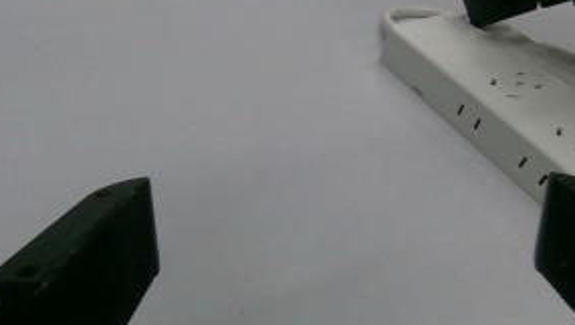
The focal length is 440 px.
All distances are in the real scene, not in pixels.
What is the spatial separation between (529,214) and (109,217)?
19.7 cm

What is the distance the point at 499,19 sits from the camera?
267 mm

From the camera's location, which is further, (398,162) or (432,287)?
(398,162)

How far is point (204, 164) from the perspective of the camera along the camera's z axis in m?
0.208

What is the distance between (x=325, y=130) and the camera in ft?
0.767

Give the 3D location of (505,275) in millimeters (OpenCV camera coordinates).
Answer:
(93, 48, 182)

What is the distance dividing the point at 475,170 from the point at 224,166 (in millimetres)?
128

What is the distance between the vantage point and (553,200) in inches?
3.35

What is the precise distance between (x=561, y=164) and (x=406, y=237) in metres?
0.082

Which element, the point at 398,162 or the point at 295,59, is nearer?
the point at 398,162

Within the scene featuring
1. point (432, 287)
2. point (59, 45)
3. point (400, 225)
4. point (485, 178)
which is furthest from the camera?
point (59, 45)

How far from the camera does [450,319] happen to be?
0.543 ft

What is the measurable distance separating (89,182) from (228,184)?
0.060 meters

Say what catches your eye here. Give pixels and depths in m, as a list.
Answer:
- strip (557, 118): 0.223 m

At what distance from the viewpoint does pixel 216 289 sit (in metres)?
0.166

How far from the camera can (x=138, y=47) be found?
26.8 centimetres

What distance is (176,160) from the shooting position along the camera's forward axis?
208 millimetres

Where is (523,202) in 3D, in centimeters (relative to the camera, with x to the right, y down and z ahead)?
(11.7, 2.0, 21.2)
